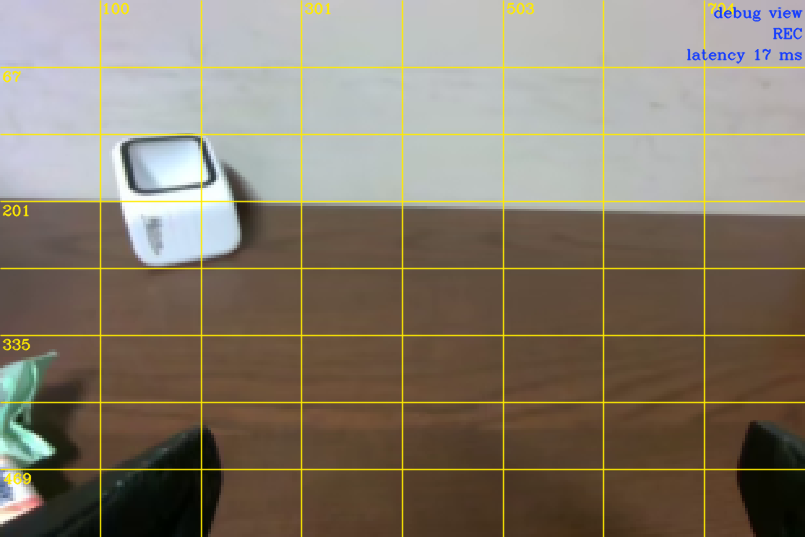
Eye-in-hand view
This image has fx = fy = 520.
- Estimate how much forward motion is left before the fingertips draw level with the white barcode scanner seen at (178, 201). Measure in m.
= 0.359
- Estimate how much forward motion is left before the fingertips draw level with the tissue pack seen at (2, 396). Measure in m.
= 0.151
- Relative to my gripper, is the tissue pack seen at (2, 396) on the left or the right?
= left
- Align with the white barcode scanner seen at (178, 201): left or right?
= left
